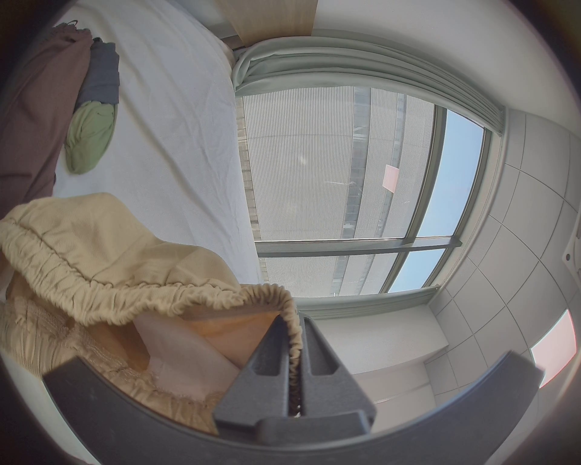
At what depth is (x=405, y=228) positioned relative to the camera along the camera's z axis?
1474 millimetres

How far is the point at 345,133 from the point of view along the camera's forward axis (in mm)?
1011

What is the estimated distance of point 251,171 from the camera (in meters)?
1.170

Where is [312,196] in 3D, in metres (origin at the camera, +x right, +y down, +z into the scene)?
(0.189, -0.303, 1.302)

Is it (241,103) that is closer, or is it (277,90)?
(277,90)

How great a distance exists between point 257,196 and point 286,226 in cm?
38.9

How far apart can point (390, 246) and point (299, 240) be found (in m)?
0.963

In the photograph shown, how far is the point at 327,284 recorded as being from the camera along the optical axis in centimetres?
173.0

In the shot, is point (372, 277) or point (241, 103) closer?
point (241, 103)

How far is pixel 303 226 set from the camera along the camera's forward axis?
57.83 inches

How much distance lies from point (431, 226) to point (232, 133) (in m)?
2.161

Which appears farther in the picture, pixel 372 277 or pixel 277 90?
pixel 372 277

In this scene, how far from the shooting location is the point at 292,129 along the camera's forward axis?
1.004 m

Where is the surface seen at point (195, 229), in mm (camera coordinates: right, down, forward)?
(-344, -14, 519)

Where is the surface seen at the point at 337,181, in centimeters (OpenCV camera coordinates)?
(38.7, -42.1, 122.5)

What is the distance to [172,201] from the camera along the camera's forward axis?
0.396 m

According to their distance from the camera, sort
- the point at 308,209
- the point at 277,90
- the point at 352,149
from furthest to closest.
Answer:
the point at 308,209 → the point at 352,149 → the point at 277,90

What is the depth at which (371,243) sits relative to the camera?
1.494 meters

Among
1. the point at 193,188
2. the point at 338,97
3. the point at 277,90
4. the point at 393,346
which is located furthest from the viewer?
the point at 393,346

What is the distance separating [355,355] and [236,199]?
217.0cm

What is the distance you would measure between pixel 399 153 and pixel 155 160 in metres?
1.543

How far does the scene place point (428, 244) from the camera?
1.453 m

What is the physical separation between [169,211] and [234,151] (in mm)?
667
